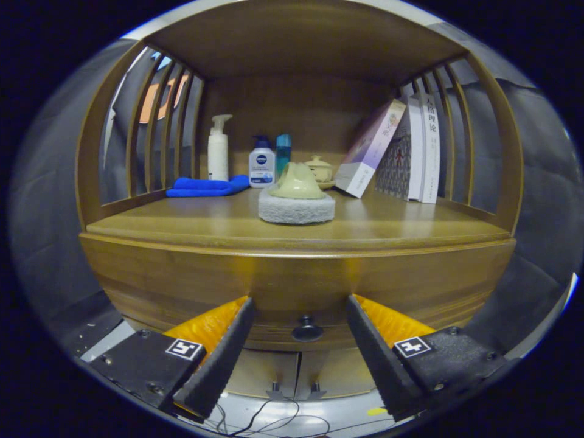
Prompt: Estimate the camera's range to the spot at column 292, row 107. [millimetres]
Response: It's roughly 408 millimetres from the lens.

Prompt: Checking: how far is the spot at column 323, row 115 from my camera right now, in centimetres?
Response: Depth: 41.3 centimetres.

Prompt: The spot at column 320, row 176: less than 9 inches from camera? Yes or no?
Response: no

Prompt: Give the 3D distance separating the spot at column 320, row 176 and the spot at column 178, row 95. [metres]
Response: Straight line: 0.388 metres.

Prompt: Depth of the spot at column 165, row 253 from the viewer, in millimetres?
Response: I'd estimate 124 millimetres.

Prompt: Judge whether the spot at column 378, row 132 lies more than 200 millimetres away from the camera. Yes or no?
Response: yes

